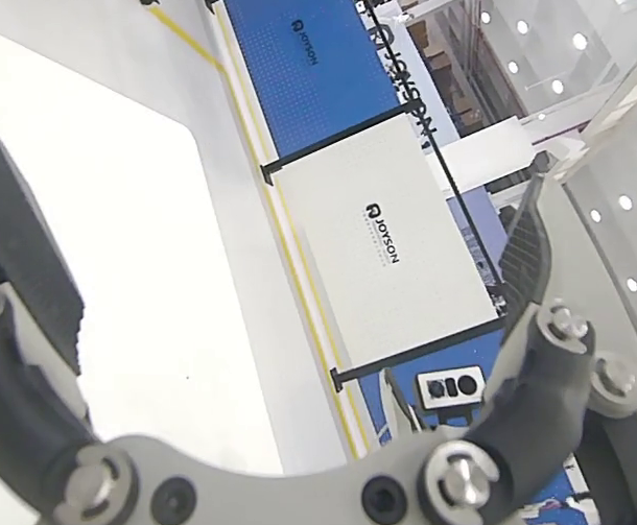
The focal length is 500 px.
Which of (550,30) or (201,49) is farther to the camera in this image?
(550,30)

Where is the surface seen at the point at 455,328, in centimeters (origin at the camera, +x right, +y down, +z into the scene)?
(76.7, 35.7, 295.8)

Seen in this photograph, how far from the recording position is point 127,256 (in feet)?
1.616

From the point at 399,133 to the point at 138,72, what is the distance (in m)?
1.556

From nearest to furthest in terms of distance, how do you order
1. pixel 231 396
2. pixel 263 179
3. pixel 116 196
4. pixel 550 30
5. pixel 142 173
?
pixel 116 196, pixel 142 173, pixel 231 396, pixel 263 179, pixel 550 30

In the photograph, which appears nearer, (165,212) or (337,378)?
(165,212)

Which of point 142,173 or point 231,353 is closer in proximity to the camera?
point 142,173

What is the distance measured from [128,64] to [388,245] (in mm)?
1731

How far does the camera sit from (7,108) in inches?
15.00

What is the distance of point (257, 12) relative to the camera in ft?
10.288

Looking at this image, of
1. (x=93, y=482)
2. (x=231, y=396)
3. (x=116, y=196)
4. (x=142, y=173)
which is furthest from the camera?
(x=231, y=396)

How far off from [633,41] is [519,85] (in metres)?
1.712

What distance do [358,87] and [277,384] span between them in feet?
5.875

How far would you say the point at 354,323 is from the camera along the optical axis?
3.096m

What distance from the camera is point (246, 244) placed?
2.641 m

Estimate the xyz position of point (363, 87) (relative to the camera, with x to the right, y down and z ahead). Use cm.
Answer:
(29.0, -108.3, 300.4)

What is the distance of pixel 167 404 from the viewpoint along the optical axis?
49.6 centimetres

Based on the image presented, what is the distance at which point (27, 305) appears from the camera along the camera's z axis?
8.5cm

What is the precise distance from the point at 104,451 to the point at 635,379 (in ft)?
0.267

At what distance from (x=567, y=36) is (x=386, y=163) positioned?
4431mm

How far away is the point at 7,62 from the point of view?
1.280 feet

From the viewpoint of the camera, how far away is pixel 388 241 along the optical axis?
117.02 inches

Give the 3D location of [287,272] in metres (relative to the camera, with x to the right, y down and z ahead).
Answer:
(-0.186, 0.058, 3.107)
